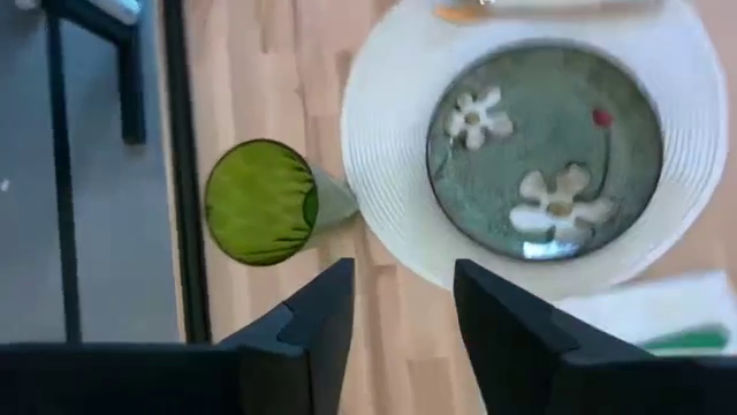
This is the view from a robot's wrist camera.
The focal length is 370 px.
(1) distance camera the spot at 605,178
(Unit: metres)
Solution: around 0.350 m
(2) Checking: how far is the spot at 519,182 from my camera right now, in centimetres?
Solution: around 36.5 cm
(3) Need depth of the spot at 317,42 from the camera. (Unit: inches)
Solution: around 16.5 in
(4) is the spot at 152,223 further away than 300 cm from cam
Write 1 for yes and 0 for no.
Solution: 0
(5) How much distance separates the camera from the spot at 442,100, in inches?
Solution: around 14.3 in
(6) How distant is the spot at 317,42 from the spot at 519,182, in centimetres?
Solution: around 26.8 cm
